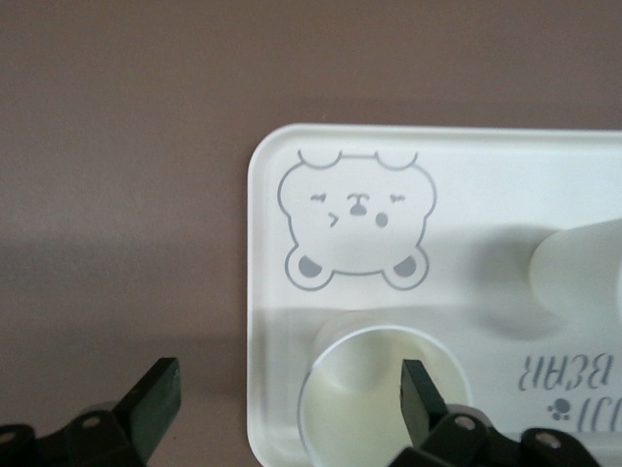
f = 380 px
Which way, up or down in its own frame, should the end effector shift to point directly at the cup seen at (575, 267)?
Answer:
up
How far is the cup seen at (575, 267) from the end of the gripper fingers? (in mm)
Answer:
167 mm
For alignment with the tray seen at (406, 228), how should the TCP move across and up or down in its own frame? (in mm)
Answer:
71 mm right, then 61 mm up
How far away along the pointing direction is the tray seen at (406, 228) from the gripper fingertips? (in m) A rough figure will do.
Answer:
0.09 m
